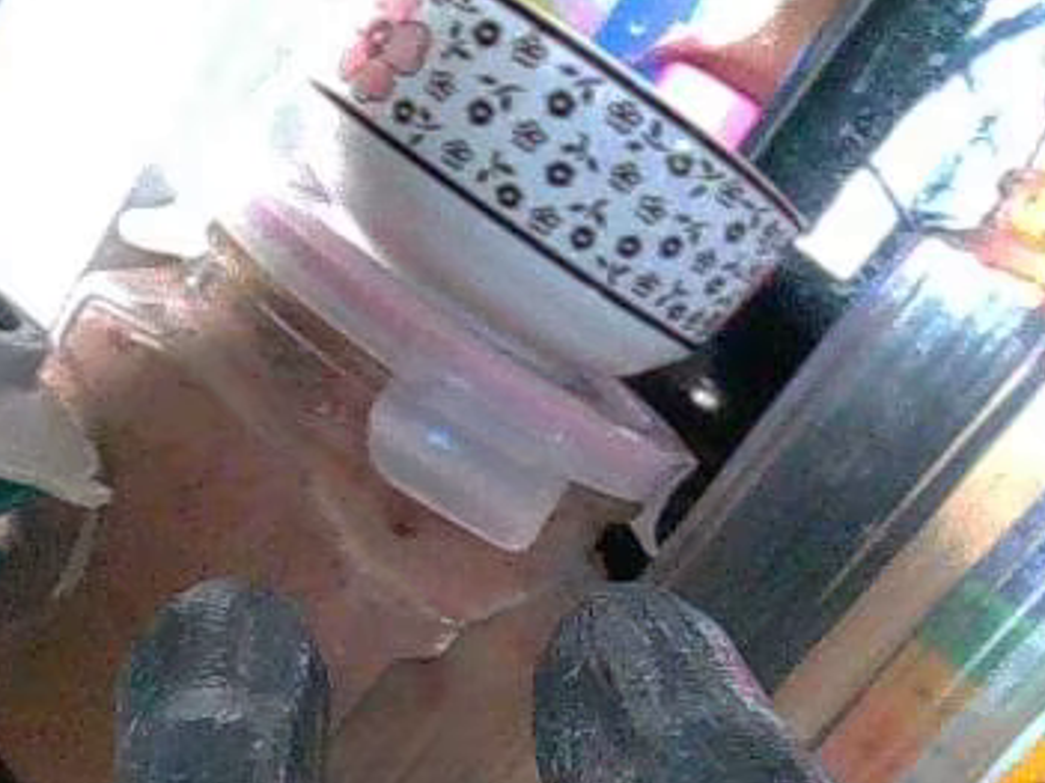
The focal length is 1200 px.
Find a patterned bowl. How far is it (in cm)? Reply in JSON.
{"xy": [507, 165], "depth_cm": 20.8}
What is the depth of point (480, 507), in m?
0.220
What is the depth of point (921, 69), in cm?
31.2
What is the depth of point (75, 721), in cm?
24.9
